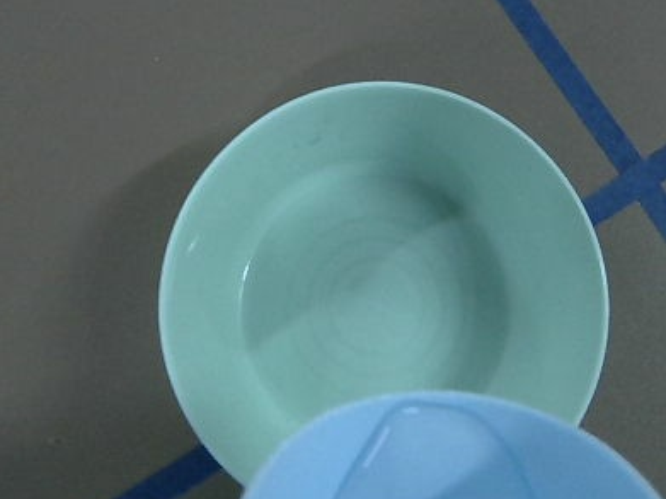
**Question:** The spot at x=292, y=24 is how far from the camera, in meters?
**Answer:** 0.269 meters, roughly.

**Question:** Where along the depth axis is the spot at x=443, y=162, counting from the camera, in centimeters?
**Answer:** Approximately 24.2 centimeters.

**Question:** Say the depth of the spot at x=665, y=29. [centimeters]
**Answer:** Its depth is about 27.1 centimeters.

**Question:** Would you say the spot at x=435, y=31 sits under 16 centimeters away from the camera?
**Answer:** No

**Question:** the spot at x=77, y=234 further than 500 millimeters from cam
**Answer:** No

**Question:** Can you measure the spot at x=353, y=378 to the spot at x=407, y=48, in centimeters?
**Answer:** It comes to 11.4 centimeters.

